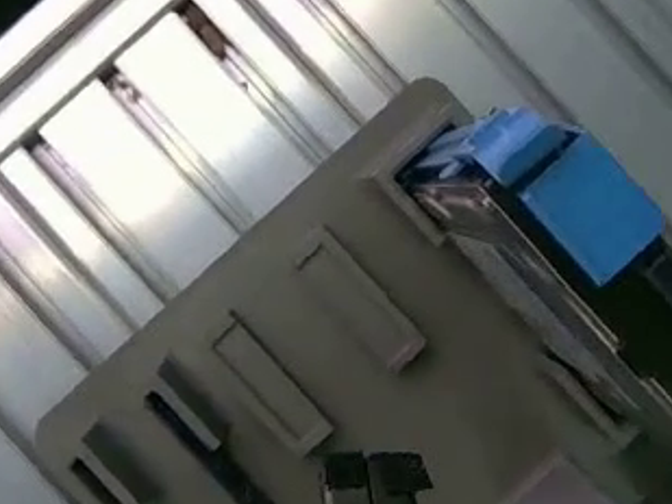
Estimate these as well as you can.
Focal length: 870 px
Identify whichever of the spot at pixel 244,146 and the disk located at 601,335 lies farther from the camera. The spot at pixel 244,146 is the more distant one.
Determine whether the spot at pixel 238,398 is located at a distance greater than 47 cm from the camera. no
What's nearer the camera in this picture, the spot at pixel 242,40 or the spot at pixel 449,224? The spot at pixel 449,224.
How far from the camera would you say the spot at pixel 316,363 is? It's 33.1 cm away.
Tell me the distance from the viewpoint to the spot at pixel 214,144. Close to 33.4 cm.
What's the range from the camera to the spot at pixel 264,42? I'd estimate 33.2 cm.
